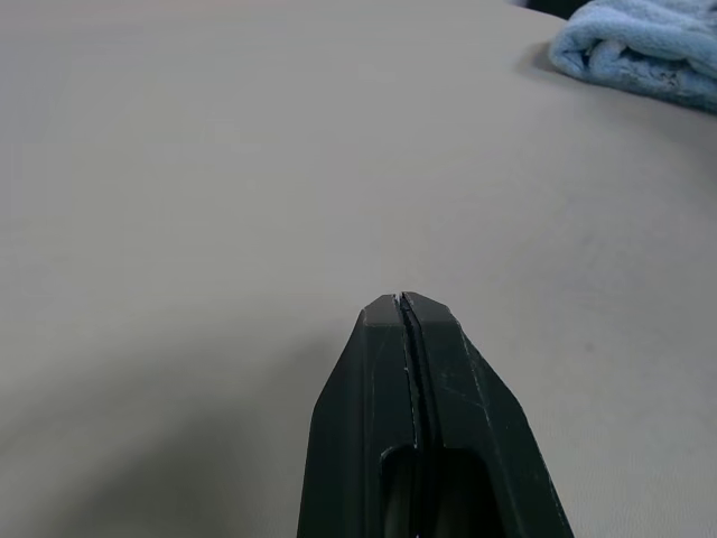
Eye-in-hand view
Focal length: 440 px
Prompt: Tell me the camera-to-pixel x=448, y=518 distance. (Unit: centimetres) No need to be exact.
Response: 6 cm

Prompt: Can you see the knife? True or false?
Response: false

